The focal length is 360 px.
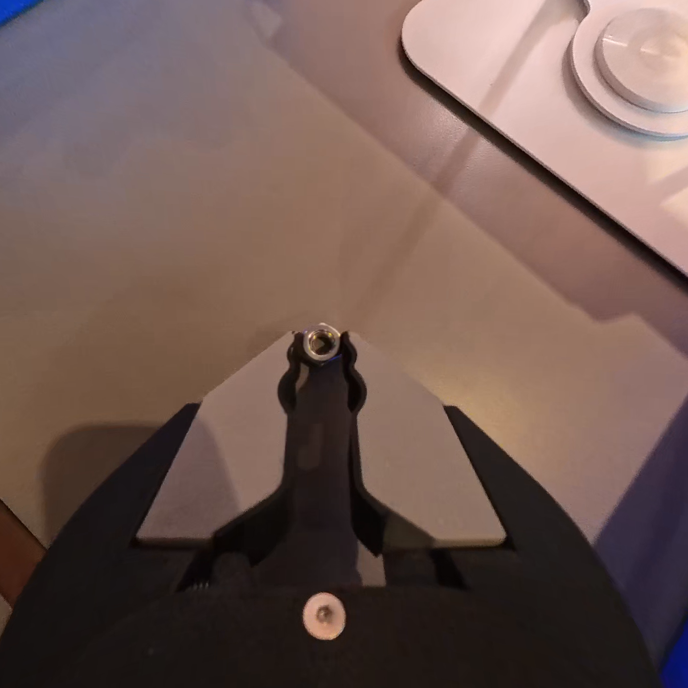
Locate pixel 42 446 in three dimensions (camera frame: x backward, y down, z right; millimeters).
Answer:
(-133, 41, -120)

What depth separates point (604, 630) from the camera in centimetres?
5.1

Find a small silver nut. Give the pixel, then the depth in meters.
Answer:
[319, 343], 0.154 meters

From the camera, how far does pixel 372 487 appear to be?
7.1cm

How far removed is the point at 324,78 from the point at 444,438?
196 mm

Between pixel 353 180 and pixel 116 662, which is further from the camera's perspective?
pixel 353 180

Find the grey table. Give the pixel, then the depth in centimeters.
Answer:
[173, 229], 16.4 centimeters

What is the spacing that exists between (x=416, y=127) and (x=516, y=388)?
13.8cm

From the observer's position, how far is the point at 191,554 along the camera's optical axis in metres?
0.057

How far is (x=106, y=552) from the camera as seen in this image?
5.6 cm

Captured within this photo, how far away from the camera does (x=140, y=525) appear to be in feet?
0.200

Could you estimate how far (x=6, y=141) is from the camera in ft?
0.552

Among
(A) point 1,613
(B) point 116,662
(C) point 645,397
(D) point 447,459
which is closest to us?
(B) point 116,662

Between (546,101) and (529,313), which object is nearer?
(529,313)

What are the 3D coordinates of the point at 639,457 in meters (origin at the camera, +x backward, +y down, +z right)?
(-0.155, 0.049, 0.123)

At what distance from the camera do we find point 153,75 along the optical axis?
0.611 feet

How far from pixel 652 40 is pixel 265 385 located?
10.38 inches

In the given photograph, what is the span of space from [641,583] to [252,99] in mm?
275

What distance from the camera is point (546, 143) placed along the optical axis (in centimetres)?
19.2
